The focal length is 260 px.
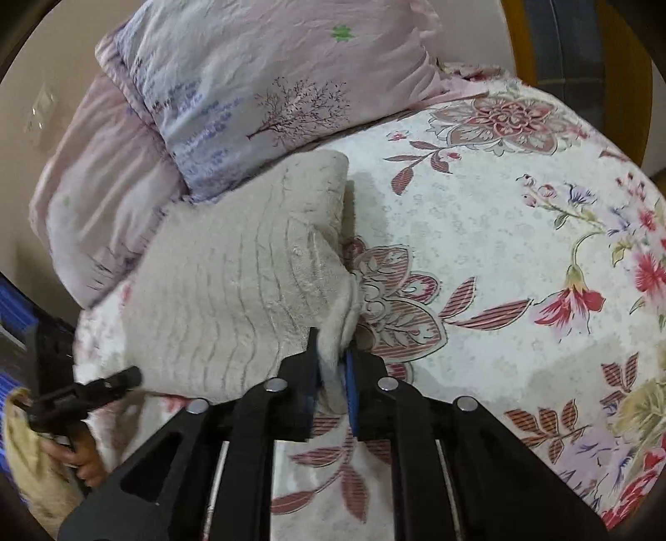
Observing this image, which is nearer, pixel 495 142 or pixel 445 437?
pixel 445 437

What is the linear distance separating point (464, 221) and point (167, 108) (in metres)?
0.374

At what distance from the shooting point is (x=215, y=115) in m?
0.250

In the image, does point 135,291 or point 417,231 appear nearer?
point 417,231

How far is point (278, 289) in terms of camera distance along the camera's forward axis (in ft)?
0.447

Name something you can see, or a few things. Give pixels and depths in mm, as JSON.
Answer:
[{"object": "bedspread", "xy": [520, 250], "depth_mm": 131}, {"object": "sweater", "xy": [233, 287], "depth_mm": 151}]

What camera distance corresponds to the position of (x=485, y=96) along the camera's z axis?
0.762ft

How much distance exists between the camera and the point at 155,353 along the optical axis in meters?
0.165

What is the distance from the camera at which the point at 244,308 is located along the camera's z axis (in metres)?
0.145

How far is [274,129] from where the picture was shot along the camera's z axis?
27.9 centimetres

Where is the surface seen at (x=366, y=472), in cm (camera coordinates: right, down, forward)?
(1.8, 10.4, 10.2)

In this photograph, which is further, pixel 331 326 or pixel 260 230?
pixel 260 230

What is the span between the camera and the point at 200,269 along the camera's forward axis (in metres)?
0.177

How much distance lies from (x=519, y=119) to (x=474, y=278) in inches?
8.61

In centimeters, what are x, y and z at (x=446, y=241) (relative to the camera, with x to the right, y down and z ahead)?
(7.7, -2.0, 16.0)

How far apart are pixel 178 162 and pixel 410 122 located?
0.320 m

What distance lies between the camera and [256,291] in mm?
141

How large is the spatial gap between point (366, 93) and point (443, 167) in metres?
0.137
